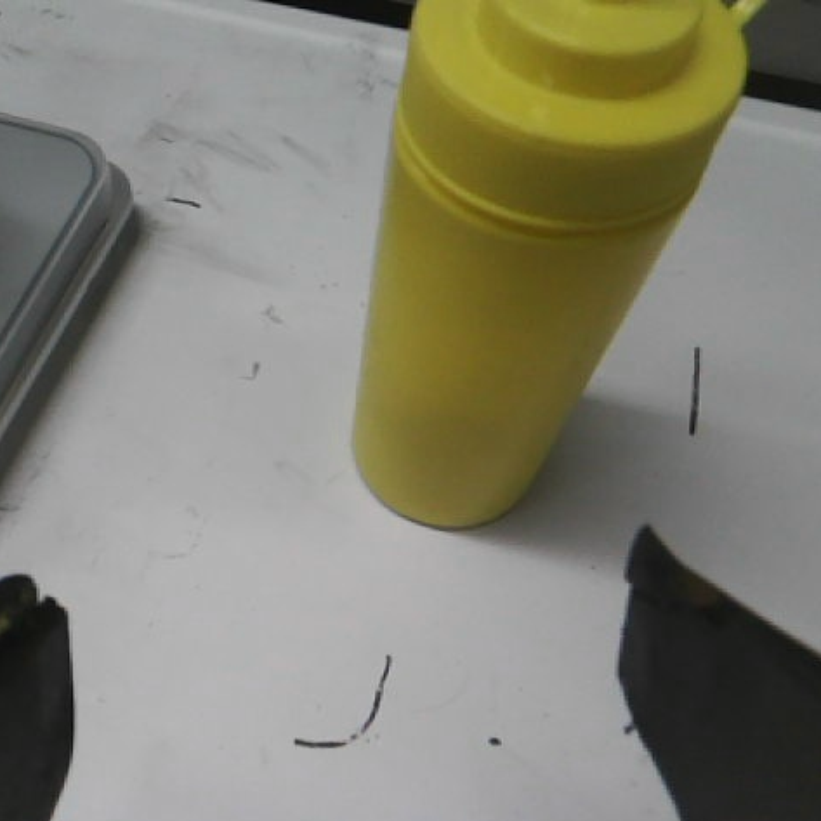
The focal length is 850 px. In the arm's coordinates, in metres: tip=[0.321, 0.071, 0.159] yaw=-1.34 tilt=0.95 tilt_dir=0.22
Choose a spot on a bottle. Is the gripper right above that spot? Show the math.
Bottle: pixel (558, 122)
Going straight down, the gripper lands at: (336, 807)
Offset right in the image ≈ 0.037 m
Offset up in the image ≈ 0.079 m
Image right, in the arm's axes = (cos(yaw), sin(yaw)) = (cos(-1.34), sin(-1.34)) = (0.229, -0.973)
Image up, in the arm's axes = (-sin(yaw), cos(yaw)) = (0.973, 0.229)
Move = offset right × image right + offset up × image up = 0.037 × (0.229, -0.973) + 0.079 × (0.973, 0.229) = (0.085, -0.018) m
Goal = tip + move = (0.321, 0.071) + (0.085, -0.018) = (0.406, 0.053) m
Length of the move = √(0.085² + (-0.018)²) = 0.087 m
Lined up (within 0.02 m)? 0.087 ≥ 0.02, so no
